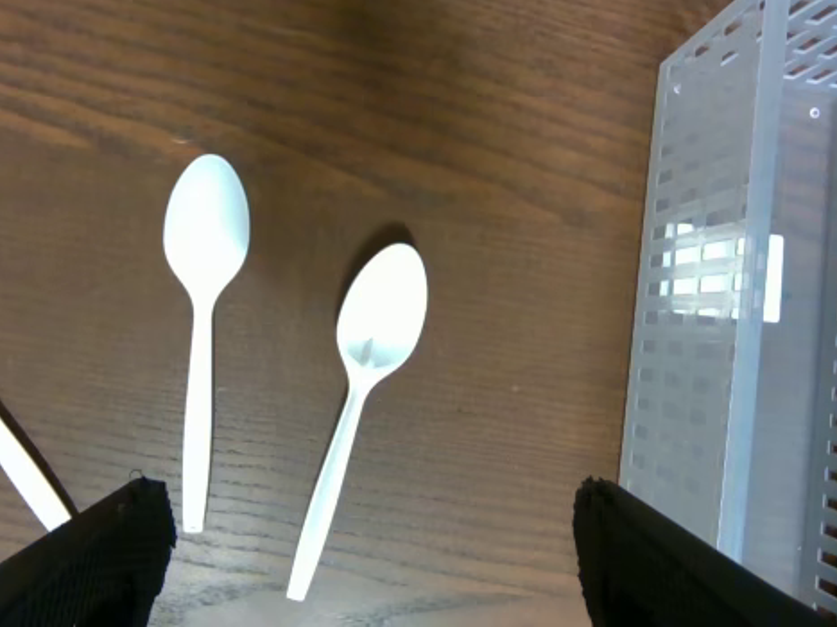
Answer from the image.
> Which direction, right or left, would a robot push the white basket at x=778, y=454 to get it to the white handle at x=13, y=457?
Left
> From the camera's view, compared with the spoon at x=384, y=305, is the white basket at x=778, y=454 right or left?
Right
> Toward the spoon at x=384, y=305, does the white basket at x=778, y=454 need to move up or down in the image?
Up
> For moving the white handle at x=13, y=457 to the spoon at x=384, y=305, state the direction in the image: up or down.
Up
